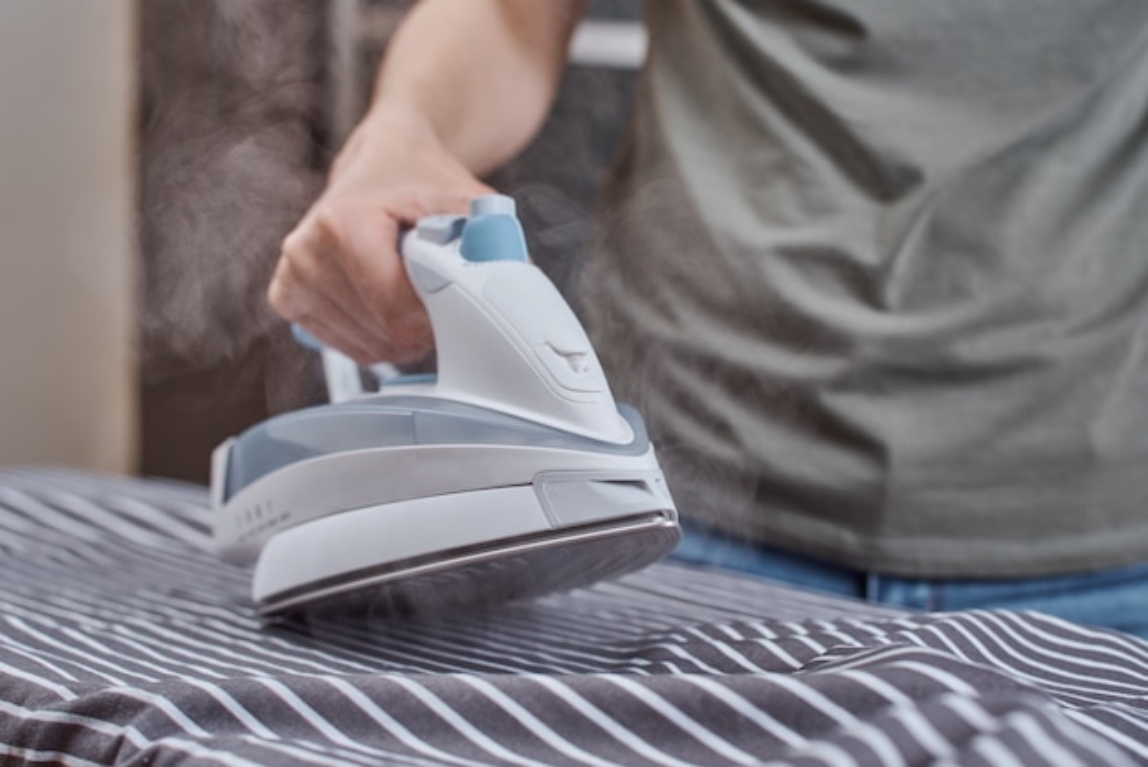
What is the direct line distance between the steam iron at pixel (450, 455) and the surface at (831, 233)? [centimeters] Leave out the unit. 35
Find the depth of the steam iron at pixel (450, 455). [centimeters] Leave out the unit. 89
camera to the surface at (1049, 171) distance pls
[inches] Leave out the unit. 45
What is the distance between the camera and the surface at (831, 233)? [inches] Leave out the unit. 45
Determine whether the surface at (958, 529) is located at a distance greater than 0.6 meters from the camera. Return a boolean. true
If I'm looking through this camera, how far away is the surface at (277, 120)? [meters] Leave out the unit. 1.04
